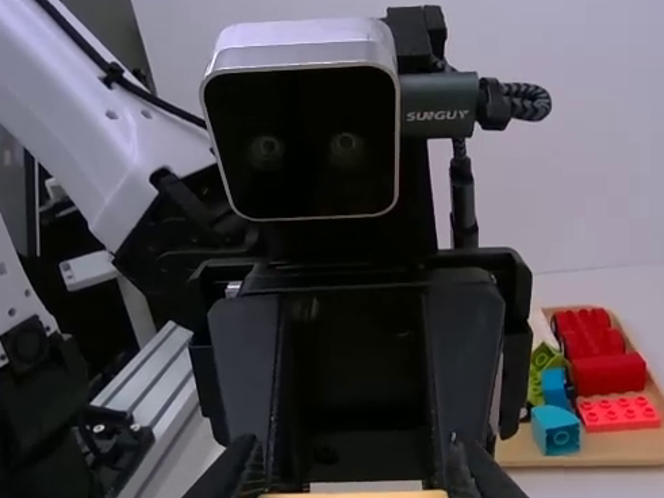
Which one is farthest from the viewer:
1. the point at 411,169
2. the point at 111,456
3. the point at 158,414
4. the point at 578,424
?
the point at 158,414

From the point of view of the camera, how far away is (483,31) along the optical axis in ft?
2.244

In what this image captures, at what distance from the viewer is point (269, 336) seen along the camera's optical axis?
0.126 m

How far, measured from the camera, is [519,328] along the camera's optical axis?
0.523 ft

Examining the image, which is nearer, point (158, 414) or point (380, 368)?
point (380, 368)

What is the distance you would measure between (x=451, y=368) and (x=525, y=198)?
2.271 ft

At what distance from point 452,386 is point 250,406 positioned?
0.043 m

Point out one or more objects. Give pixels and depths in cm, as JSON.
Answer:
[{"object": "studded red plate", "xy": [617, 412], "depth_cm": 46.6}]

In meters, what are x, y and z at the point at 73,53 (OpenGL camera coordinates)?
(-0.122, 0.092, -0.255)

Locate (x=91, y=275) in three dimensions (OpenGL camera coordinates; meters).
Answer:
(-0.490, -0.055, -1.093)

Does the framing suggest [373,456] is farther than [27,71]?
No

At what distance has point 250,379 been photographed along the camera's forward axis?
11.7cm

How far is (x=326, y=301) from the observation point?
14.0cm

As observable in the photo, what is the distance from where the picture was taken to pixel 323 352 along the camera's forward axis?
145 millimetres

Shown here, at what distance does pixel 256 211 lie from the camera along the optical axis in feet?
0.433

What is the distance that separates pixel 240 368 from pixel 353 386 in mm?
41

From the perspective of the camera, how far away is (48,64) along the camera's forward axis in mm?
243

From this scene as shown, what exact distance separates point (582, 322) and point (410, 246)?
0.514 metres
